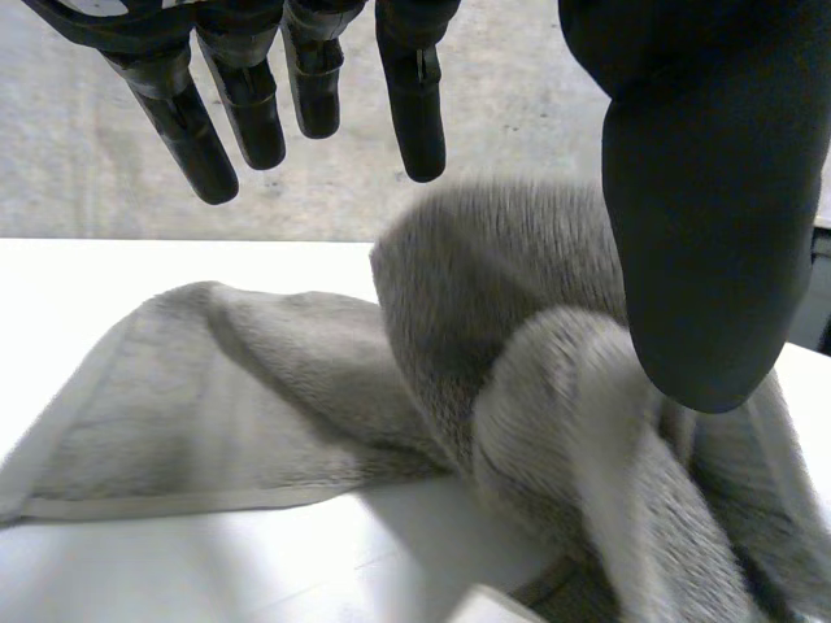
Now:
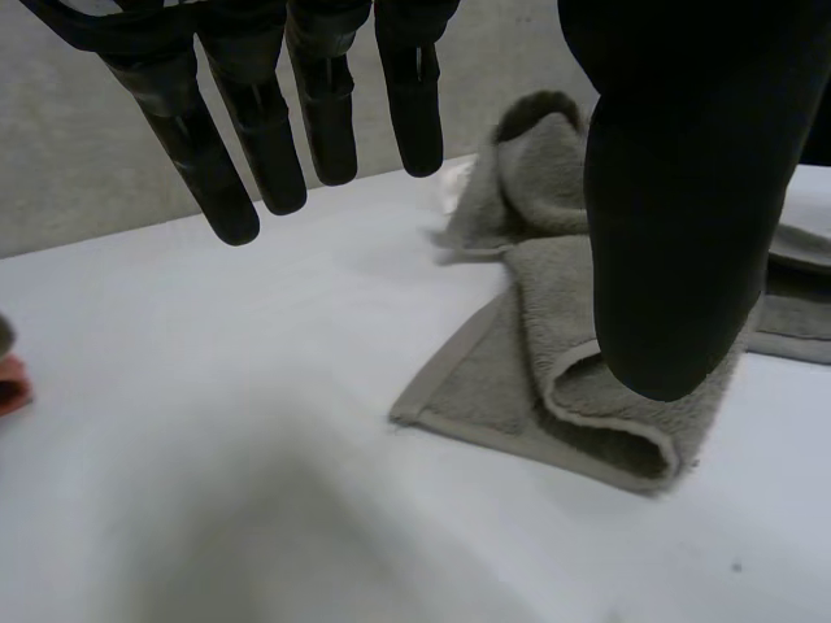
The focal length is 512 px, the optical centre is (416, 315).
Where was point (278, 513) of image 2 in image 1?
out of view
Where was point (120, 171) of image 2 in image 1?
[29, 172]
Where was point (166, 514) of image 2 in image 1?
out of view
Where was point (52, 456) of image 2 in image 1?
out of view
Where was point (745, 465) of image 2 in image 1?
out of view
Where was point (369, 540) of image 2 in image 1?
out of view
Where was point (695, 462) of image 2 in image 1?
out of view
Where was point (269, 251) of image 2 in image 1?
hidden
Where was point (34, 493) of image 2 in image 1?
out of view
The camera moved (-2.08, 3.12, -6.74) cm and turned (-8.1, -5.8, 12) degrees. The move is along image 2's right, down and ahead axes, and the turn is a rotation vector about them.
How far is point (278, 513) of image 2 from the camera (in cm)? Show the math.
In image 1: out of view, so can't triangulate
Depth by eye ≈ 20.5 cm
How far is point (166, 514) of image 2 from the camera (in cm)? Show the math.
In image 1: out of view, so can't triangulate
Depth by eye ≈ 20.9 cm
